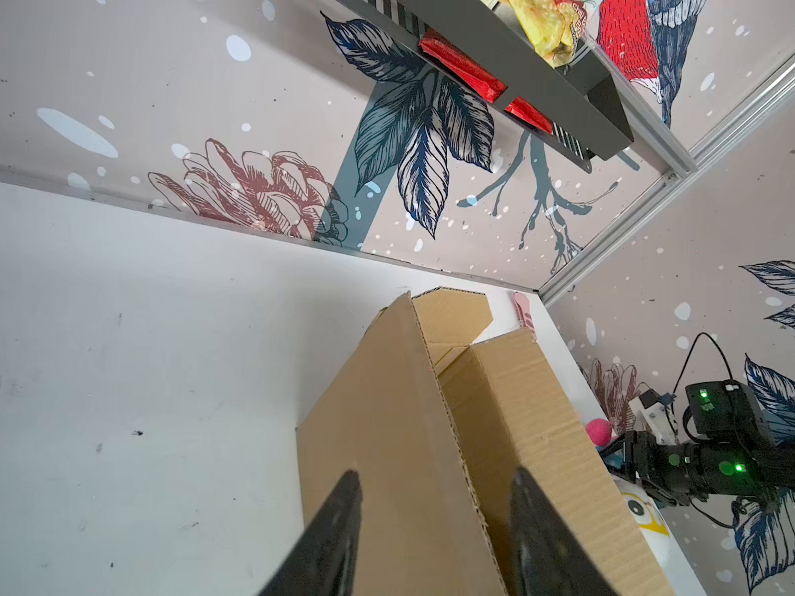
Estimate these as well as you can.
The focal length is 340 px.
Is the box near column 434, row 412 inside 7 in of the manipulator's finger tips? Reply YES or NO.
YES

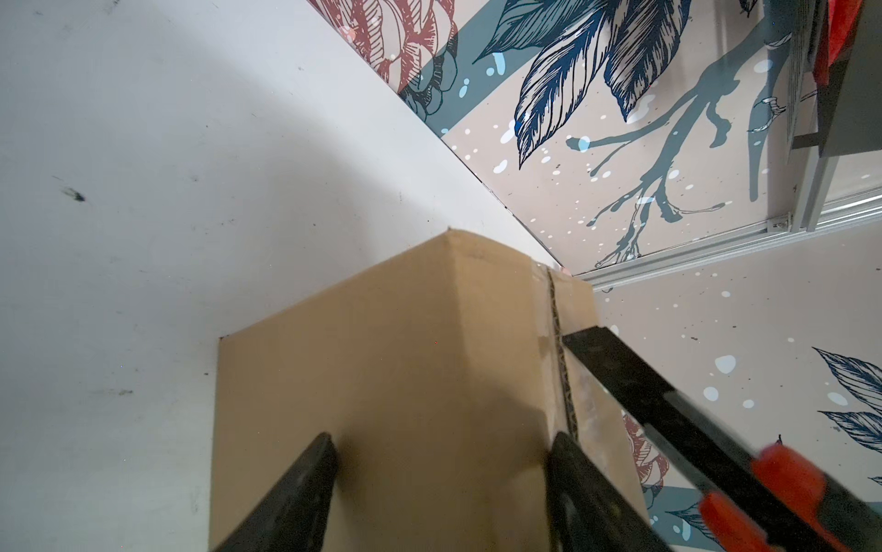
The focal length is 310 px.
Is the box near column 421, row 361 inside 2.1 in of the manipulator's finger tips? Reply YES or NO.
YES

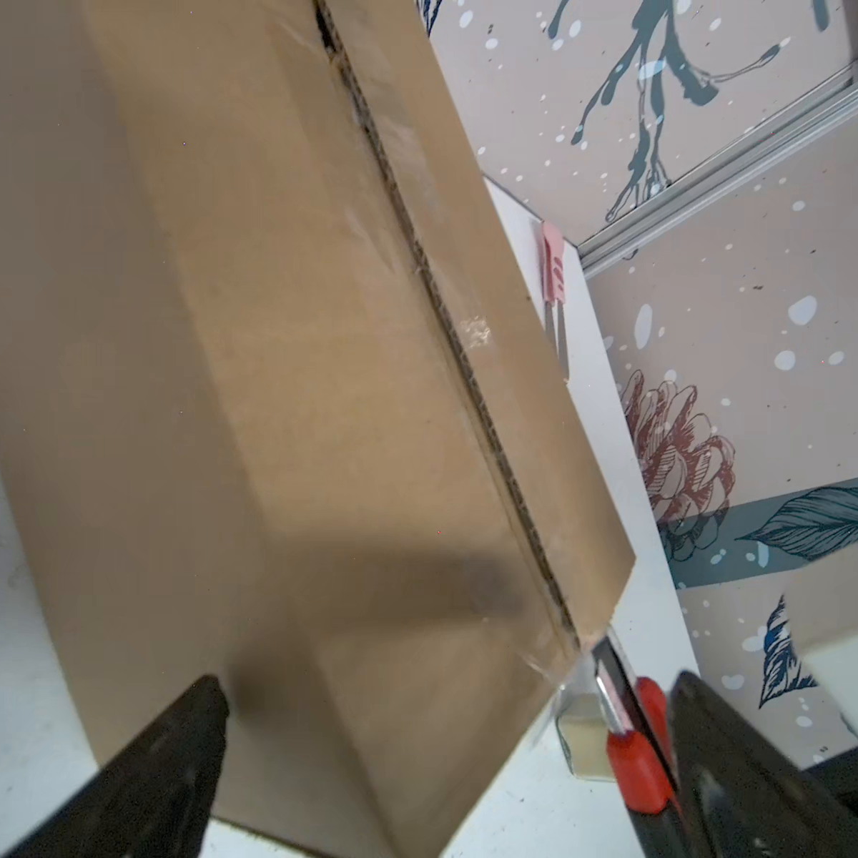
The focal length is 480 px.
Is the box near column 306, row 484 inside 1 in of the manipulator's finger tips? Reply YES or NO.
NO

